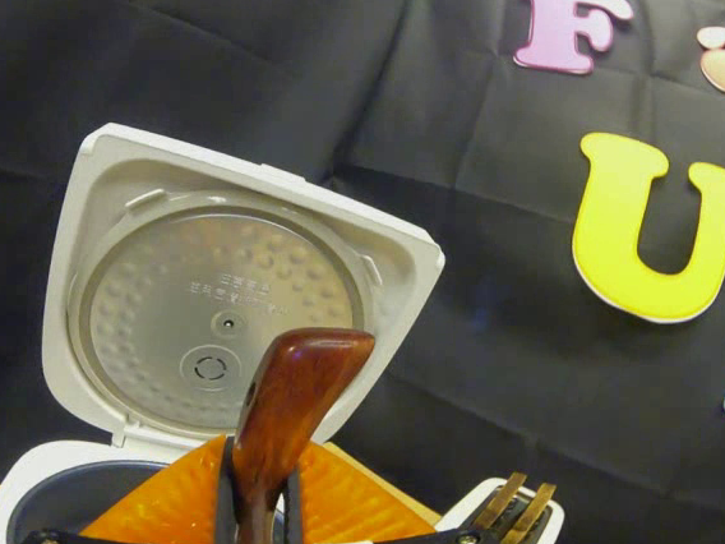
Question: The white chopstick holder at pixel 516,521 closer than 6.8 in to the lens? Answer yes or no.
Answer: No.

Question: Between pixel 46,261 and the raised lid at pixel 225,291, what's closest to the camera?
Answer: The raised lid at pixel 225,291.

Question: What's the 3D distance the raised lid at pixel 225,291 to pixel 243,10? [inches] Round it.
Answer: Approx. 30 in.

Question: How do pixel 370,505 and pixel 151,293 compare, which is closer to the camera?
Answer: Pixel 370,505.

